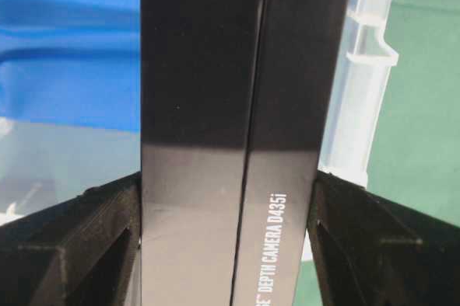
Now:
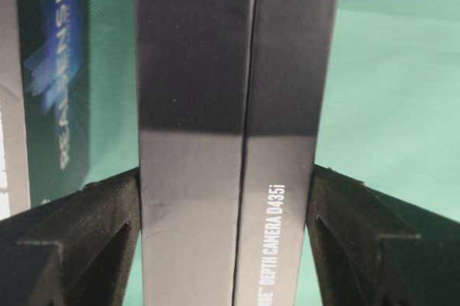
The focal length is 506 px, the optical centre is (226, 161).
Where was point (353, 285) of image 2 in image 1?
on the gripper
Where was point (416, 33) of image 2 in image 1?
hidden
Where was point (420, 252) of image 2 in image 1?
on the gripper
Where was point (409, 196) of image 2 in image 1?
out of view
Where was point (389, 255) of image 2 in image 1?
on the gripper
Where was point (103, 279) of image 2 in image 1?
on the gripper
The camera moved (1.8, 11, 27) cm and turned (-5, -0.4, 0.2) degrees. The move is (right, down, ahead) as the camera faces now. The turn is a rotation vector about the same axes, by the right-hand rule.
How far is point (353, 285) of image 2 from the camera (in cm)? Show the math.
In image 1: it moves with the camera, so can't triangulate
Estimated depth ≈ 12.0 cm
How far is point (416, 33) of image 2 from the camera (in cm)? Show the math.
In image 1: hidden, so can't triangulate
Estimated depth ≈ 24.0 cm
